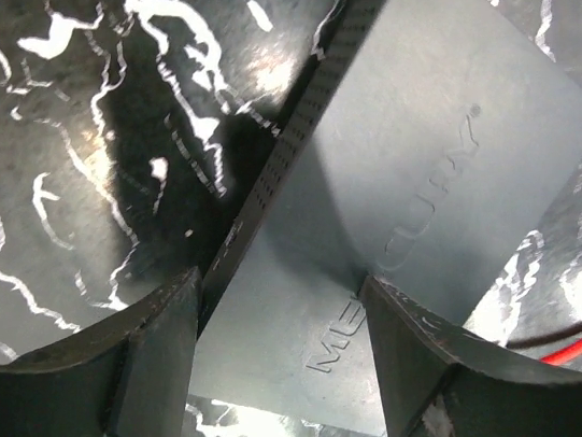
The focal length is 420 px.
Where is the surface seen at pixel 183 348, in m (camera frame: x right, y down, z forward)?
(-0.031, 0.038, 0.121)

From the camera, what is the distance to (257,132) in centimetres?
14.7

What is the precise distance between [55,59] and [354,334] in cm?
13.4

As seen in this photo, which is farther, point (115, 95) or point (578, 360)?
point (578, 360)

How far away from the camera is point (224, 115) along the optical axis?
0.142 meters

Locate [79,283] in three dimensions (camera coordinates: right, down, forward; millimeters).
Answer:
(-77, 24, 151)

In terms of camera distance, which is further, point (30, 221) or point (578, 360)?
point (578, 360)

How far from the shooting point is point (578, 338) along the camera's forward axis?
229 mm

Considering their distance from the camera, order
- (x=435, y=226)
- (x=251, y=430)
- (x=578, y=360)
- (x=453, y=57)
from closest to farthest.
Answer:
(x=453, y=57), (x=435, y=226), (x=251, y=430), (x=578, y=360)

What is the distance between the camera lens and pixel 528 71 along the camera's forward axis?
0.133m

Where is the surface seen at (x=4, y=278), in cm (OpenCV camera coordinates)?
(-10.0, 2.1, 14.4)

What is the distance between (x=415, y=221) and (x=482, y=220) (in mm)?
27

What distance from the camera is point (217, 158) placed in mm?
147

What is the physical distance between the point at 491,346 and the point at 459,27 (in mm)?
91

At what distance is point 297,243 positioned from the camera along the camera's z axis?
5.32 inches

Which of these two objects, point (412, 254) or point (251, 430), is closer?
point (412, 254)

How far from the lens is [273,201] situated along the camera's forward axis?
0.128m

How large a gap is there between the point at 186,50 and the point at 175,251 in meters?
0.070

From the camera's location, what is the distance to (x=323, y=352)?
0.506 ft

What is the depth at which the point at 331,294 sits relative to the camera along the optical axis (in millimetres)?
146

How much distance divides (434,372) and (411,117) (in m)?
0.077

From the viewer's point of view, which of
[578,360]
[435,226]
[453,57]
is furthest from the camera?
[578,360]
